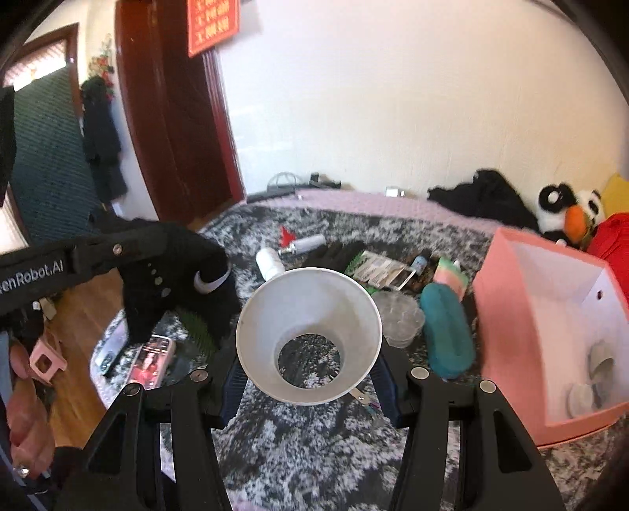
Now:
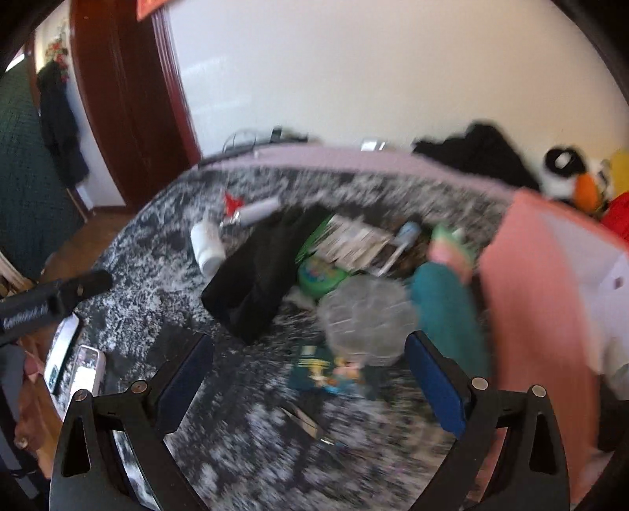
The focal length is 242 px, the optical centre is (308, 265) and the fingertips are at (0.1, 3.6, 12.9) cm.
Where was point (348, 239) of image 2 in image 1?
[376, 267]
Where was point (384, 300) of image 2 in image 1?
[401, 308]
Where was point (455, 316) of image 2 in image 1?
[450, 317]
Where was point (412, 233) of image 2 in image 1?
[421, 263]
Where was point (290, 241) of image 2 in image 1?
[335, 267]
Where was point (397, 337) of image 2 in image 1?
[410, 330]
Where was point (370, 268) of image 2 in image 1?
[391, 286]
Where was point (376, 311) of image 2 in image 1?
[396, 314]
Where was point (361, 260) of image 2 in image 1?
[385, 281]
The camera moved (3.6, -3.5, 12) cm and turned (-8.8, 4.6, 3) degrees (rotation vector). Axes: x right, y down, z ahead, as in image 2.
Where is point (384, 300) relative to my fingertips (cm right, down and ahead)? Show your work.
Match in image 1: (401, 308)
Lens distortion: small
Without the rotation = (401, 308) rotated by (8.8, -4.6, -3) degrees = (379, 266)
Disparity in y = 266 - 300 = -34 px
Pixels from centre = 266 - 265 = 1 px
Depth = (focal length * move down - pixels from centre * move ahead) / disparity = (242 * (-3.5) - 1 * 12) / (-34) = (-847 - 12) / (-34) = -859 / (-34) = 25.3 cm
Right of the camera ~ 8.3 cm
Down from the camera ~ 3.8 cm
From the fingertips = (right, down, depth) - fingertips = (8.3, 3.8, 25.3) - (0.1, 3.6, 12.9) = (8.2, 0.2, 12.4) cm
Between the fingers? no
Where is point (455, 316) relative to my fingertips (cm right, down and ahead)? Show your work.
Match in image 1: (450, 317)
Lens distortion: significant, but it mostly cancels in the depth
Without the rotation = (450, 317) rotated by (8.8, -4.6, -3) degrees = (424, 271)
Disparity in y = 271 - 316 = -45 px
Pixels from centre = 271 - 265 = 6 px
Depth = (focal length * move down - pixels from centre * move ahead) / disparity = (242 * (-3.5) - 6 * 12) / (-45) = (-847 - 72) / (-45) = -919 / (-45) = 20.4 cm
Right of the camera ~ 14.6 cm
Down from the camera ~ 5.0 cm
From the fingertips = (right, down, depth) - fingertips = (14.6, 5.0, 20.4) - (0.1, 3.6, 12.9) = (14.5, 1.4, 7.5) cm
Between the fingers? no
